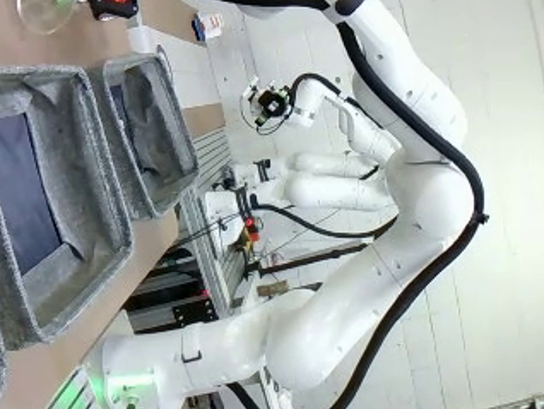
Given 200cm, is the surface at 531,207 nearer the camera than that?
no
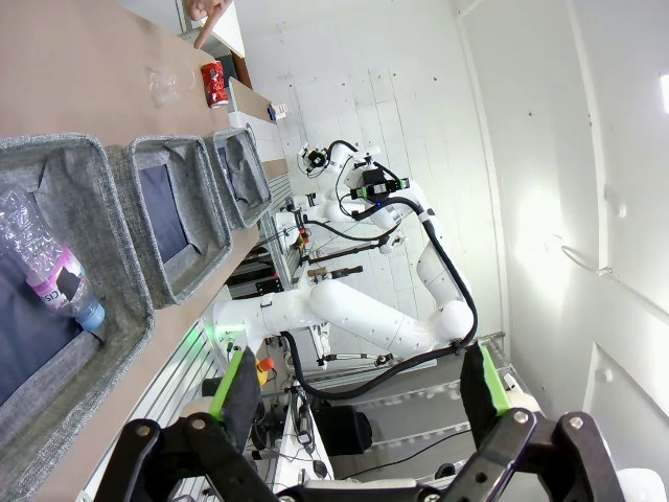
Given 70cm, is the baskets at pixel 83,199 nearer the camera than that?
yes
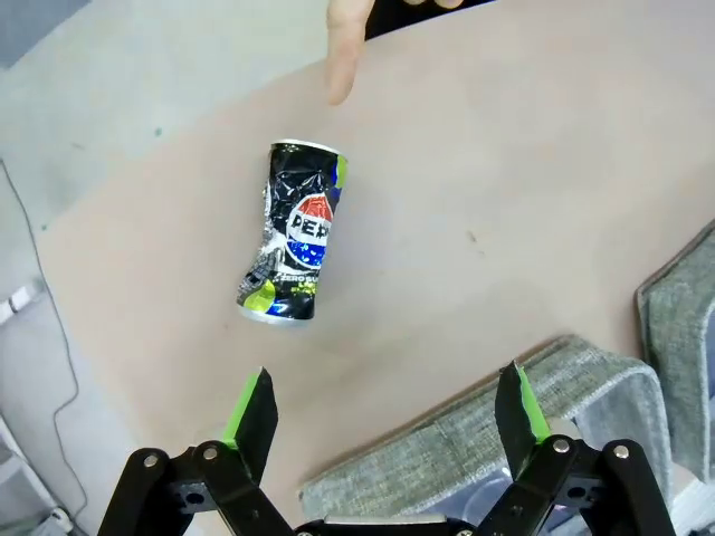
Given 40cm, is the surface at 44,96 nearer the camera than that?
no
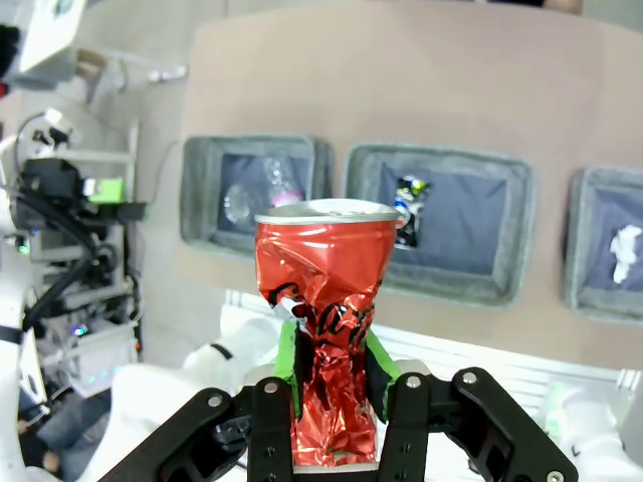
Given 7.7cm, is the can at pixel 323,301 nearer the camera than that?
no
